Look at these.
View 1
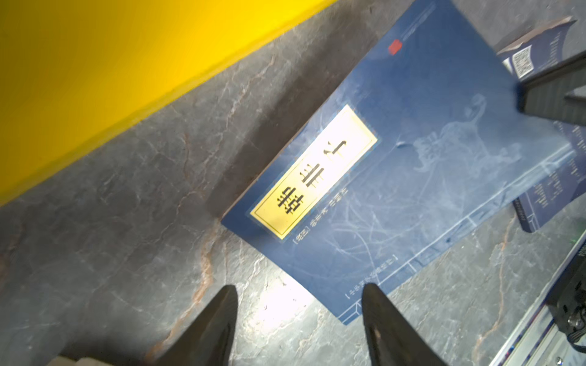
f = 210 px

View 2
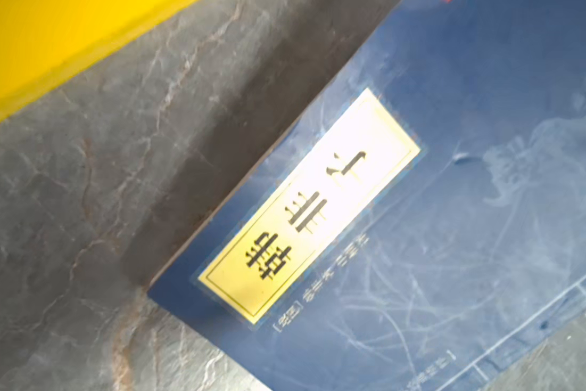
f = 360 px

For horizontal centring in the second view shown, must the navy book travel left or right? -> left
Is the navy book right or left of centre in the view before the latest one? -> right
